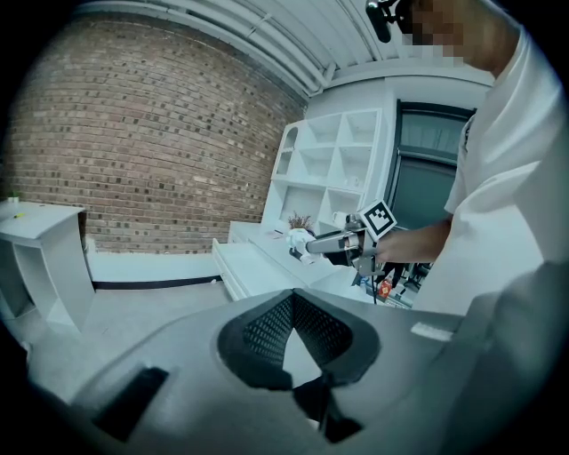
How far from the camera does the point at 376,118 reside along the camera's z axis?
745 mm

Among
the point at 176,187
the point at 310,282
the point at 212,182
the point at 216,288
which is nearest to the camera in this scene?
the point at 310,282

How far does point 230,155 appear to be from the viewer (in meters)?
1.179

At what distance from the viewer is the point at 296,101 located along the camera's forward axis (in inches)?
56.18

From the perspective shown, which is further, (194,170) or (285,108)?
(285,108)

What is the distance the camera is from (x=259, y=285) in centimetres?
67.4

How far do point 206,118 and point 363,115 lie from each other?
1320mm

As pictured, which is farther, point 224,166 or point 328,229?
point 224,166

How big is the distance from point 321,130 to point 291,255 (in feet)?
4.190

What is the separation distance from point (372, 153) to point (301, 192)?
86.1cm

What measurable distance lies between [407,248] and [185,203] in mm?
1458

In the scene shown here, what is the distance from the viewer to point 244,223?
4.452ft

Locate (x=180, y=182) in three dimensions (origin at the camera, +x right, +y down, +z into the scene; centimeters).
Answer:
(-92.3, -36.6, 95.9)

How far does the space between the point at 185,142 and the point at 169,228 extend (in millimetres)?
775

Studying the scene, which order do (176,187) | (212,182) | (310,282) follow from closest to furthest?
1. (310,282)
2. (176,187)
3. (212,182)

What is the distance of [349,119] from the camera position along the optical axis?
891 millimetres

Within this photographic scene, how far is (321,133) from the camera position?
125.7 cm

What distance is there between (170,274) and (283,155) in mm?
1707

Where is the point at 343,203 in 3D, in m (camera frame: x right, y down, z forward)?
(0.469, -0.171, 1.055)

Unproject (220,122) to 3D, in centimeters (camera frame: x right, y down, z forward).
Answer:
(-62.6, -95.9, 99.4)

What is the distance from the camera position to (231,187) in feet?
4.256

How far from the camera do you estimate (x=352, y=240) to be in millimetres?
261

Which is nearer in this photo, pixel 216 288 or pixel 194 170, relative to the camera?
pixel 194 170
